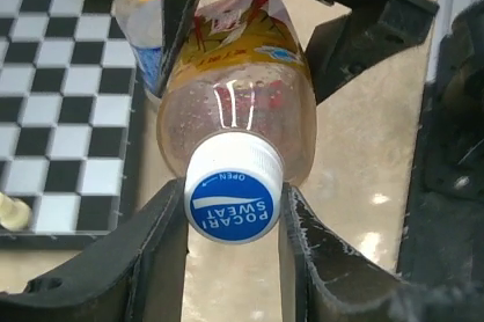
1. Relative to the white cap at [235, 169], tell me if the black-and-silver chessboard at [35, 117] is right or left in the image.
left
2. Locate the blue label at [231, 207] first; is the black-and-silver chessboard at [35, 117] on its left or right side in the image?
left
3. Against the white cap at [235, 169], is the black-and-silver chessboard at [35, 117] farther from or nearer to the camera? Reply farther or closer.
farther
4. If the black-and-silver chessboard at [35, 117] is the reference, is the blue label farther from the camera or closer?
closer
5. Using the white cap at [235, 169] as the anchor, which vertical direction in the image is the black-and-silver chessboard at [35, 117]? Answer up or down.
up
